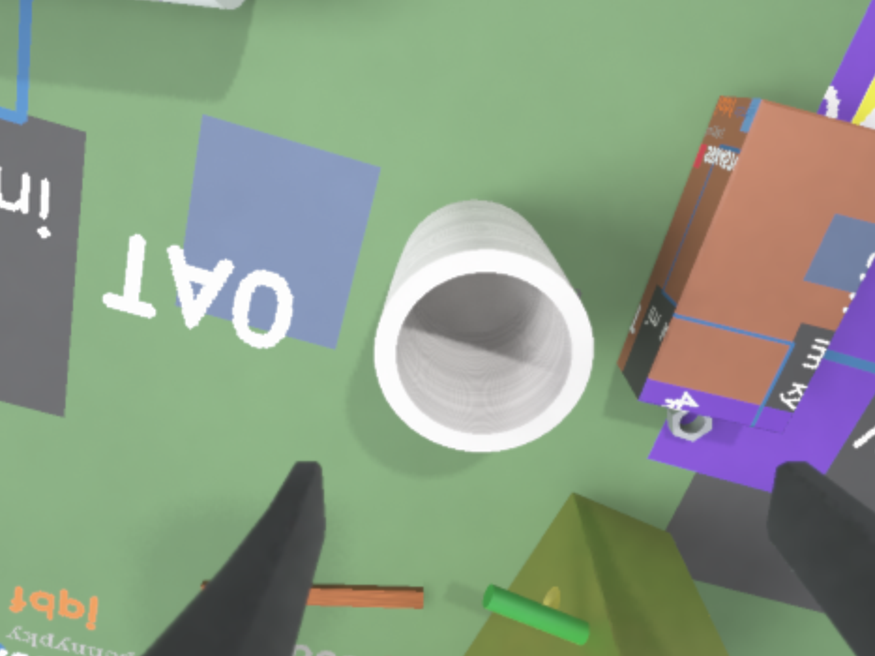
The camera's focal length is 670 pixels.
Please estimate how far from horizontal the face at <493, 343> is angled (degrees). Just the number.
88
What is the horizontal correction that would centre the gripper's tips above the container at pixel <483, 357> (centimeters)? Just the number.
1.5
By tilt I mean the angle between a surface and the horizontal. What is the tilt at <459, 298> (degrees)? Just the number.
0
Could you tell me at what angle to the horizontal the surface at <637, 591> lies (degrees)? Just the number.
90
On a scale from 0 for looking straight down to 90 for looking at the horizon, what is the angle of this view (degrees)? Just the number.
20
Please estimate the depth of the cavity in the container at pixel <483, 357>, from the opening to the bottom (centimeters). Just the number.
6.6
